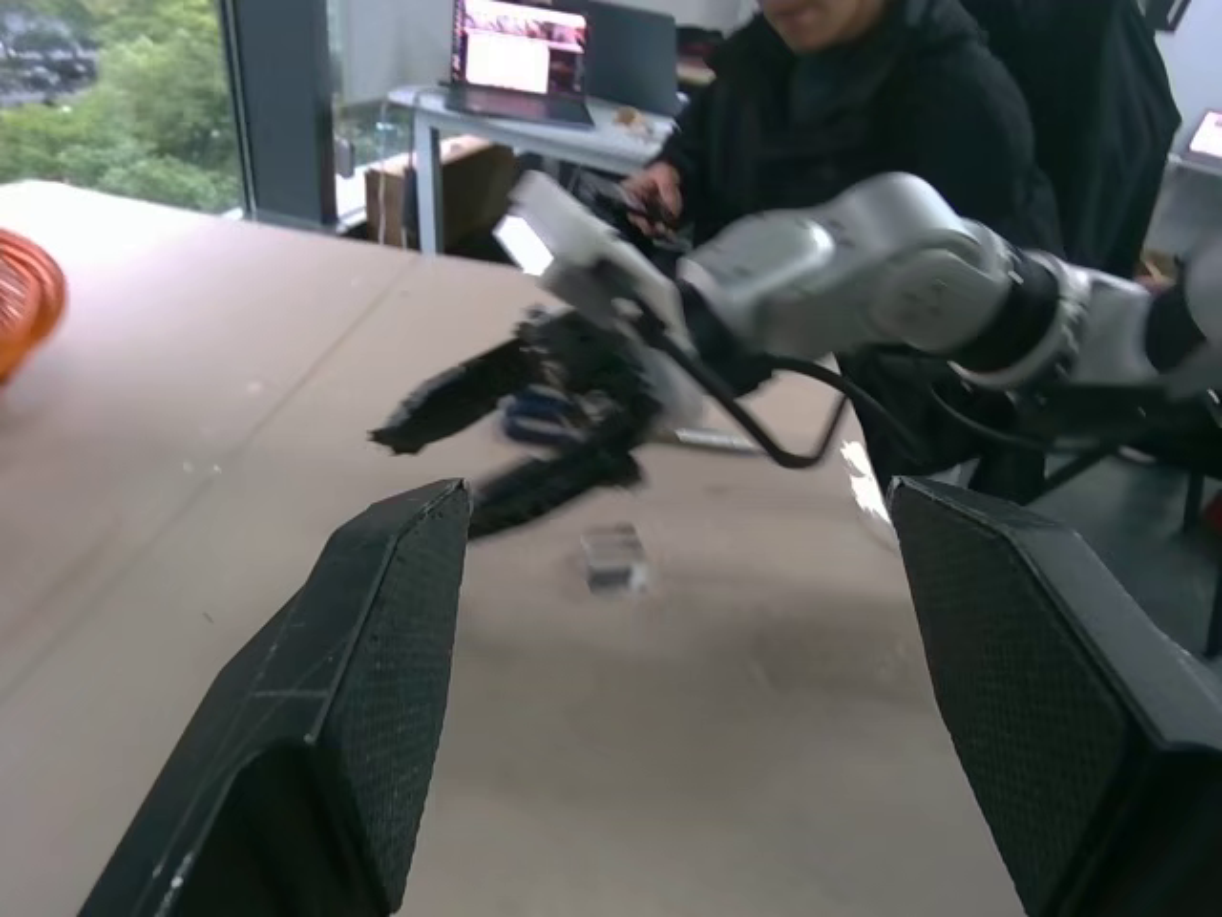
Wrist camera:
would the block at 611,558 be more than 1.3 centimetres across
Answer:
yes
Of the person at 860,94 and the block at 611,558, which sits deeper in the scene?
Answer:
Probably the person.
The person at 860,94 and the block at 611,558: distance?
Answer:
approx 73.7 centimetres
